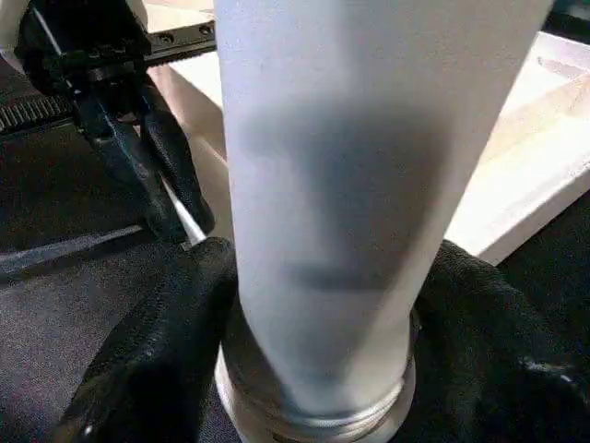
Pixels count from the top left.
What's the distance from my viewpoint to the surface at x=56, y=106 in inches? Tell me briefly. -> 8.2 in or so.
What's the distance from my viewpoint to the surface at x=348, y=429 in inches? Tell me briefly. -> 3.3 in or so.
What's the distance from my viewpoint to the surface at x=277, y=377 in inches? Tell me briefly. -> 3.2 in or so.
